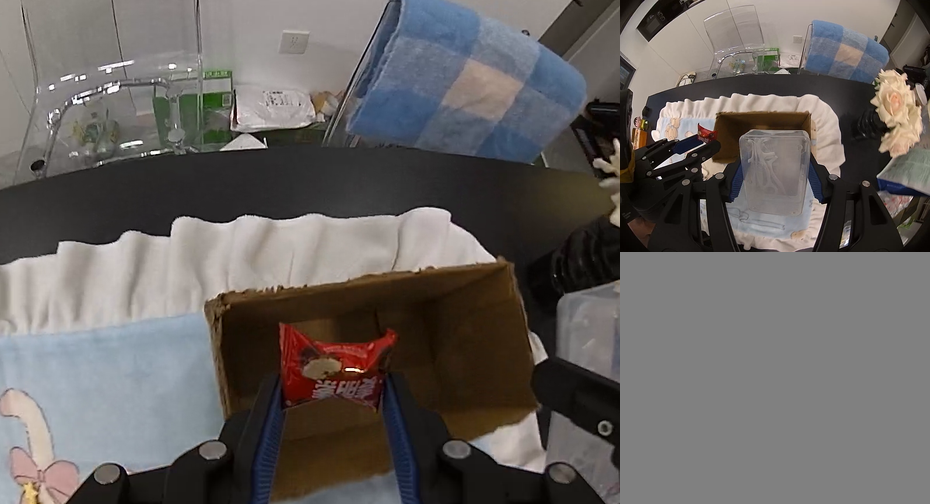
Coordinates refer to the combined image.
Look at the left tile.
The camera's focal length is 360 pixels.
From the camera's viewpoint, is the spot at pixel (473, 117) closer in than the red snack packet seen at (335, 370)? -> Nope.
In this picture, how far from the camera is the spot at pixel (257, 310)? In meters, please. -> Somewhere near 0.191 m.
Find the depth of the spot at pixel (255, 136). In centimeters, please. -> That's 105.8 cm.
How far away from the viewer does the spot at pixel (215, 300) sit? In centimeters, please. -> Somewhere near 16.1 cm.
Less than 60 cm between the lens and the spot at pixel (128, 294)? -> Yep.
